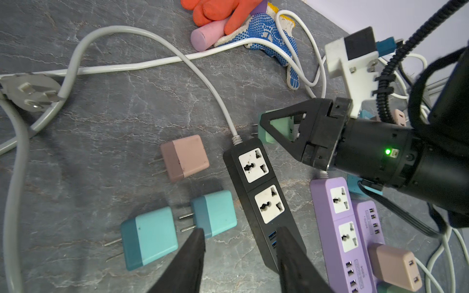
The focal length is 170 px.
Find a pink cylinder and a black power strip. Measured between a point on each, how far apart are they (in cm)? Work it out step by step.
Pink cylinder: at (204, 36), depth ≈ 22.1 cm
Black power strip: at (254, 180), depth ≈ 20.8 cm
Gap across the image ≈ 19.0 cm
Depth gap = 22.1 − 20.8 = 1.3 cm
Distance = √(gap across the image² + depth gap²) = √(19.0² + 1.3²) = 19.0 cm
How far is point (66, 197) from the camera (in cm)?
16.2
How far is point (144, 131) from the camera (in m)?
0.202
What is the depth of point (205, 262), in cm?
19.3
